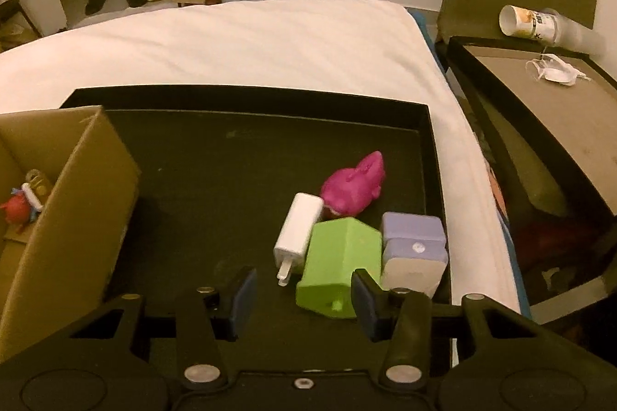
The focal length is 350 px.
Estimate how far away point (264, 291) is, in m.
0.241
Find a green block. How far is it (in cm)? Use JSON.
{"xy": [346, 245], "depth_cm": 20.6}
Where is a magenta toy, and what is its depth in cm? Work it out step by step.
Pixel: (349, 191)
Opposite edges: (347, 168), (366, 206)
Apparent size = √((366 - 347)² + (206 - 168)²) = 42 px
True size ≈ 3.2 cm
Distance = focal length · true size / apparent size = 350 · 3.2 / 42 = 26.7 cm
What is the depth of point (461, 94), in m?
0.474
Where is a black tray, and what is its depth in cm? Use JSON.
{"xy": [224, 157], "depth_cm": 31.8}
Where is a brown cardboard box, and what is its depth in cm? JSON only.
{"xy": [37, 280], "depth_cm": 14.3}
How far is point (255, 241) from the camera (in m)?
0.266
